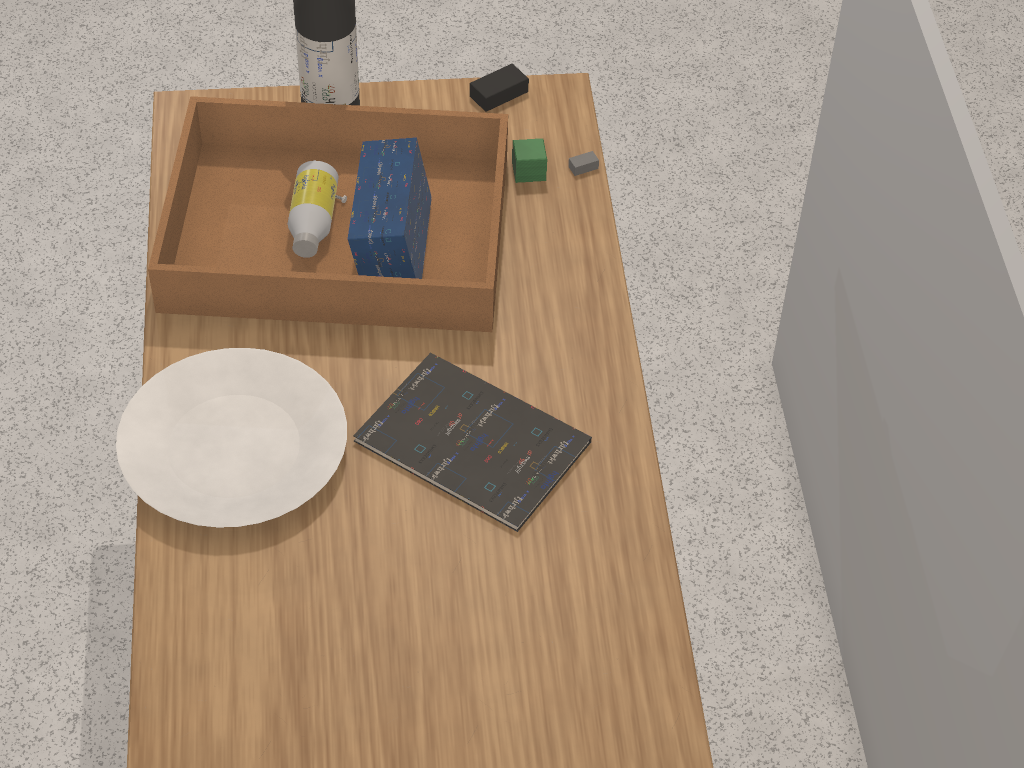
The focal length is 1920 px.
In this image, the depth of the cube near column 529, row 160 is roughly 2.40m.
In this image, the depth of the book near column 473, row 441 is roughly 2.15m.
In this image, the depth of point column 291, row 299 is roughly 2.24m.
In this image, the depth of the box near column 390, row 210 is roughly 2.24m.
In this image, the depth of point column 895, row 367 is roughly 2.38m.
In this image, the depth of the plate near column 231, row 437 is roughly 2.15m.
